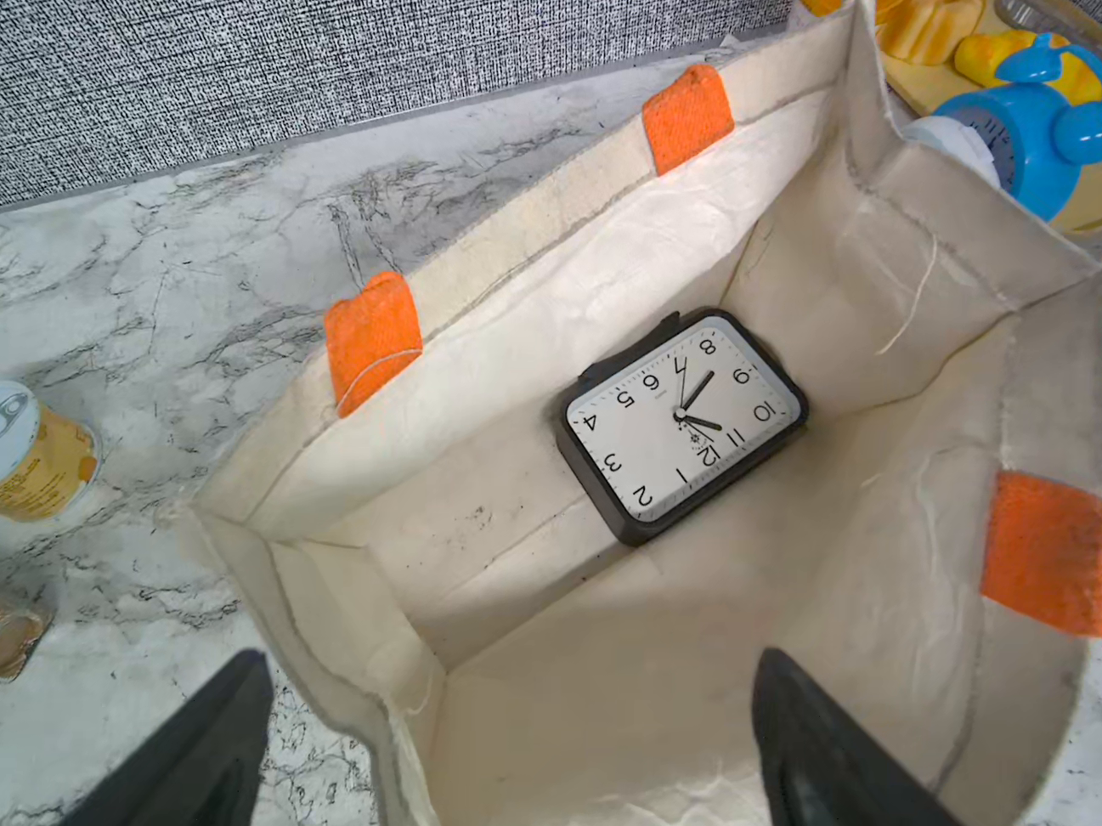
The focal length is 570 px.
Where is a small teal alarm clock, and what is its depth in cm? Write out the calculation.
Pixel: (1042, 136)
Endpoints: (999, 67), (1090, 164)
Apparent span = √((1090 - 999)² + (164 - 67)²) = 133 px
Actual span ≈ 9.1 cm
Distance from the camera = focal length × actual span / apparent span = 570 × 9.1 / 133 = 39.0 cm
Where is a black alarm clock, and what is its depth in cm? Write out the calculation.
Pixel: (680, 412)
Endpoints: (580, 481), (766, 350)
Apparent span = √((766 - 580)² + (481 - 350)²) = 228 px
Actual span ≈ 15.2 cm
Distance from the camera = focal length × actual span / apparent span = 570 × 15.2 / 228 = 38.0 cm
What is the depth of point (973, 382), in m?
0.214
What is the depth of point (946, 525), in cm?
20.1
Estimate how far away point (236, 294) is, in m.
0.476
